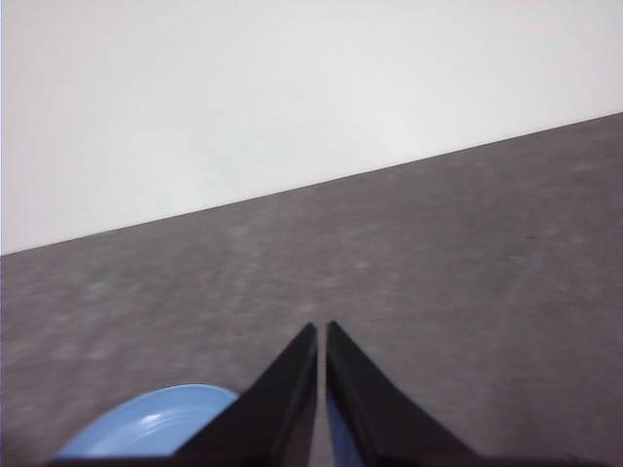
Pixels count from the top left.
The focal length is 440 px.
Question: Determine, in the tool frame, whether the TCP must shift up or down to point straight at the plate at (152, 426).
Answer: down

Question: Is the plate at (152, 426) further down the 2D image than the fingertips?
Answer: yes

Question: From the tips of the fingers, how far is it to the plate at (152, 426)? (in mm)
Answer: 326 millimetres

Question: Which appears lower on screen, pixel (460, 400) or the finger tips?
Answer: pixel (460, 400)

